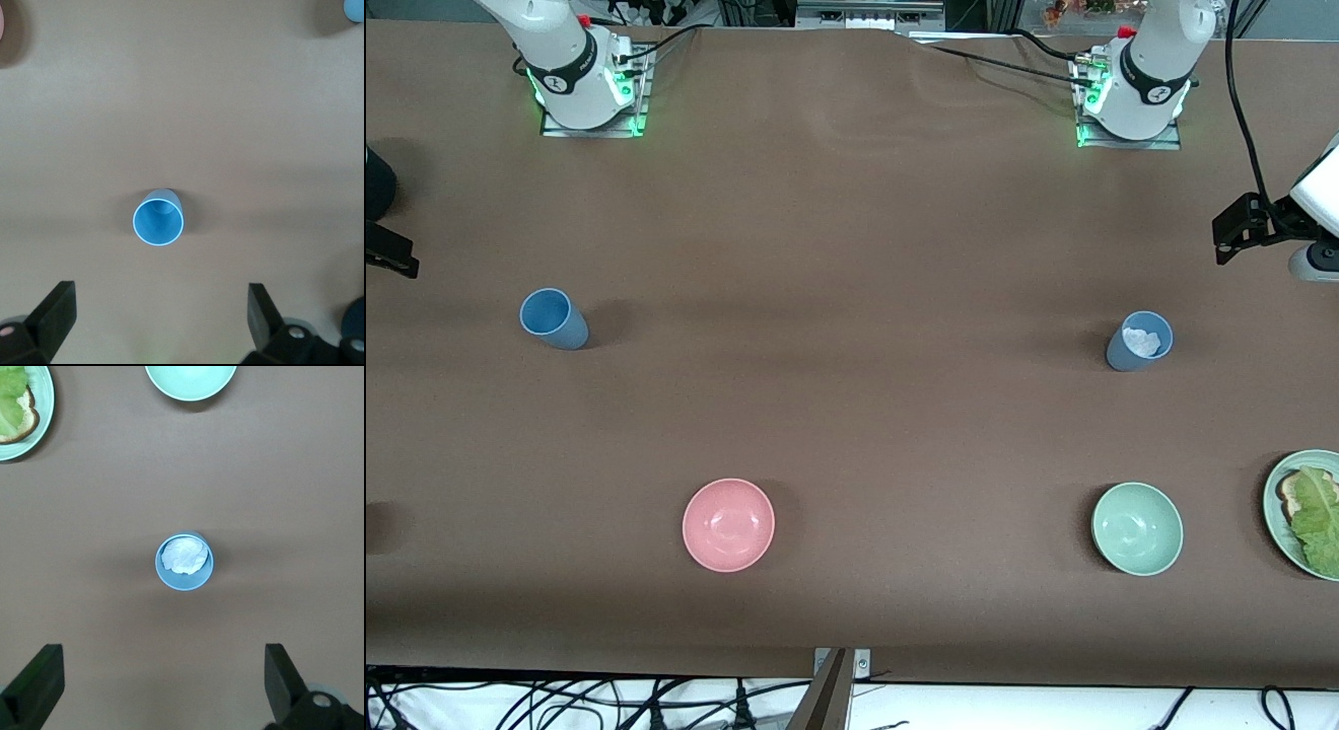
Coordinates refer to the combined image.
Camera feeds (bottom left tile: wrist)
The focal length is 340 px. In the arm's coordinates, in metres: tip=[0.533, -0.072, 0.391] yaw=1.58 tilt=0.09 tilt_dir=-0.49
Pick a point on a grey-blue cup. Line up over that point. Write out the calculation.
Grey-blue cup: at (185, 561)
Going straight down, the gripper lands at: (191, 519)
Gap right in the image ≈ -0.009 m
Gap up in the image ≈ -0.059 m
Image right, in the arm's axes = (cos(yaw), sin(yaw)) = (cos(1.58), sin(1.58)) = (-0.009, 1.000)
Image up, in the arm's axes = (-sin(yaw), cos(yaw)) = (-1.000, -0.009)
Move = gap right × image right + gap up × image up = -0.009 × (-0.009, 1.000) + (-0.059) × (-1.000, -0.009) = (0.059, -0.008) m
New position = tip + move = (0.533, -0.072) + (0.059, -0.008) = (0.592, -0.080) m
Length of the move = √(0.059² + (-0.008)²) = 0.060 m
Already lined up (within 0.02 m)? 0.060 ≥ 0.02, so no
